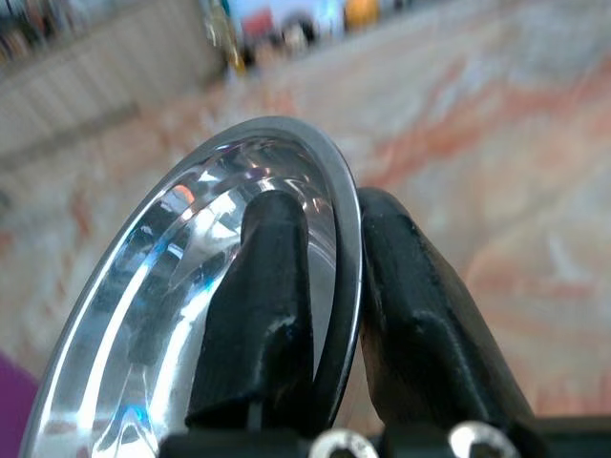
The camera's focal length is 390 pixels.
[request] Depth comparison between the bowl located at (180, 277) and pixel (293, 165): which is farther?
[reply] bowl located at (180, 277)
